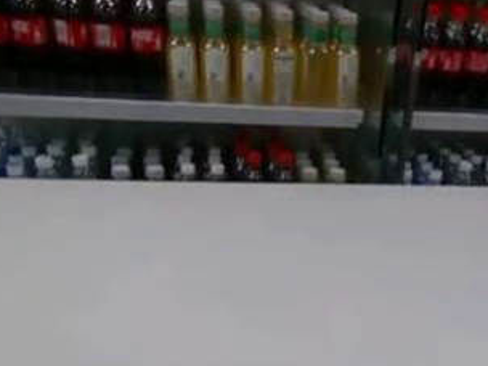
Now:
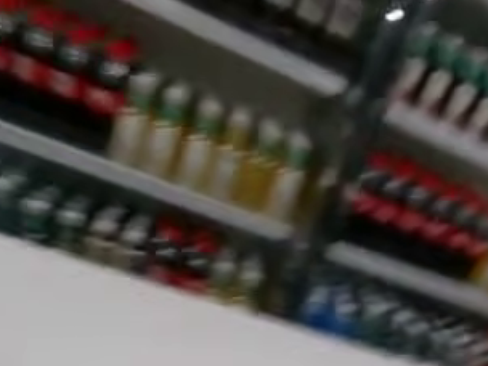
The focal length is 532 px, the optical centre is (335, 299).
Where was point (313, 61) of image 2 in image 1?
out of view
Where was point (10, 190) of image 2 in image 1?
[87, 164]
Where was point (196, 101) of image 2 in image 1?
[234, 8]
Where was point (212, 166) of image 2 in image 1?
[270, 72]
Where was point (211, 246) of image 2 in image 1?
[289, 156]
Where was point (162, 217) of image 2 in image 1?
[235, 146]
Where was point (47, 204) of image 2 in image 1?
[125, 166]
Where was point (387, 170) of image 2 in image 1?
[442, 15]
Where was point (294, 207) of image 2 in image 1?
[358, 90]
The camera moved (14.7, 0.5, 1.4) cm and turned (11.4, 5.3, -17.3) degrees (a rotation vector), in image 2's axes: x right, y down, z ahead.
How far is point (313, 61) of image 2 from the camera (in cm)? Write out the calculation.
Same point in image 1: out of view, so can't triangulate
Depth ≈ 120.5 cm
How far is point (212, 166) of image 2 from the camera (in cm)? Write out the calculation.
Same point in image 1: (270, 72)
Lens distortion: small
Without the rotation = (270, 72) rotated by (-11.4, -5.3, 17.3) degrees = (278, 170)
Disparity in x = 278 - 212 = 66 px
Pixels from centre = 278 - 335 = -57 px
Depth = (focal length × move right - pixels from centre × move ahead) / disparity = (532 × 14.7 - (-57) × 1.4) / 66 = (7820.4 - (-79.8)) / 66 = 7900.2 / 66 = 119.7 cm
